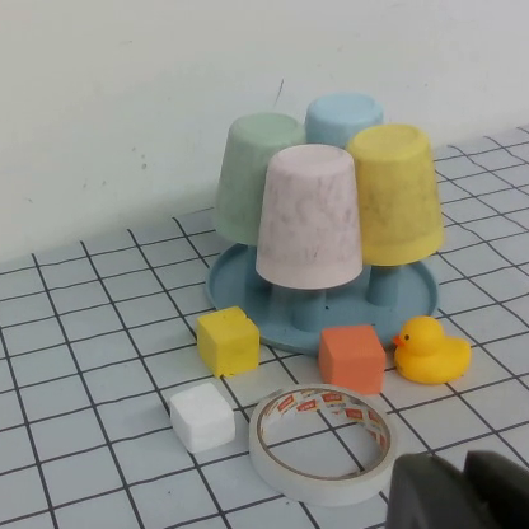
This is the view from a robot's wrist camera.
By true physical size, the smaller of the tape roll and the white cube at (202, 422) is the white cube.
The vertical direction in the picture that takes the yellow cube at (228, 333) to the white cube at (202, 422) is down.
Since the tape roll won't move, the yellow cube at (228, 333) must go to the right in the image to meet it.
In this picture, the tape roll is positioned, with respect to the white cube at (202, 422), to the right.
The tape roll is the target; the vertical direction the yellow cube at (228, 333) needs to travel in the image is down.
